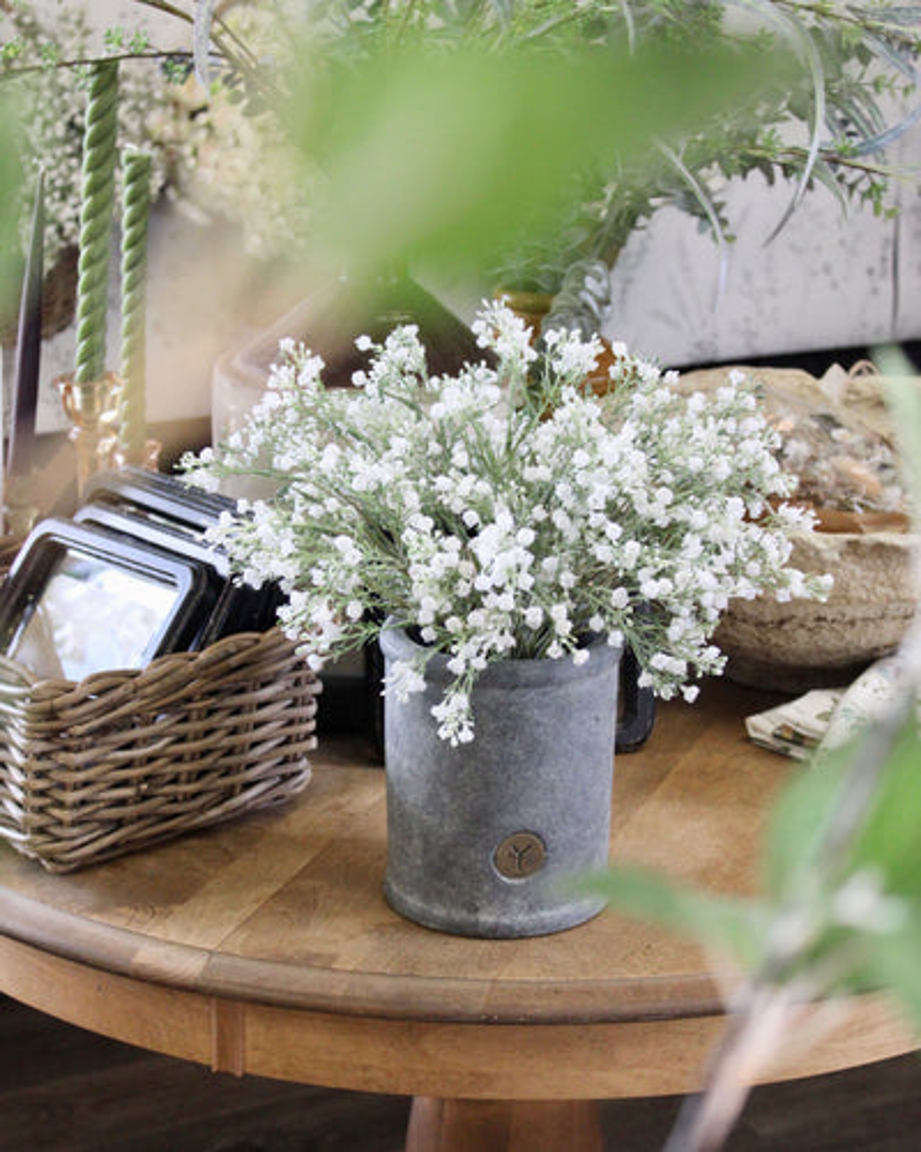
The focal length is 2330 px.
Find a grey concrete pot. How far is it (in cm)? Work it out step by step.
Position in the image: (500, 796)
Opposite edges: (459, 934), (542, 660)
Apparent size = sqrt((542 - 459)^2 + (934 - 660)^2) = 286 px
Real size ≈ 18.5 cm
Depth = focal length * real size / apparent size = 2330 * 18.5 / 286 = 150.7 cm
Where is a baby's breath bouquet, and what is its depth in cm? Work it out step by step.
Position in the image: (507, 510)
Opposite edges: (189, 473), (802, 524)
Apparent size = sqrt((802 - 189)^2 + (524 - 473)^2) = 615 px
Real size ≈ 39.3 cm
Depth = focal length * real size / apparent size = 2330 * 39.3 / 615 = 148.9 cm
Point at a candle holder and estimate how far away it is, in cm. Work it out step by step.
Position in the image: (90, 422)
Opposite edges: (81, 494), (90, 381)
Apparent size = sqrt((90 - 81)^2 + (494 - 381)^2) = 113 px
Real size ≈ 9.1 cm
Depth = focal length * real size / apparent size = 2330 * 9.1 / 113 = 187.6 cm
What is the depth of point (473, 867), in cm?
150.7
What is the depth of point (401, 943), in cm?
151.9
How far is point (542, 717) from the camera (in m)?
1.480
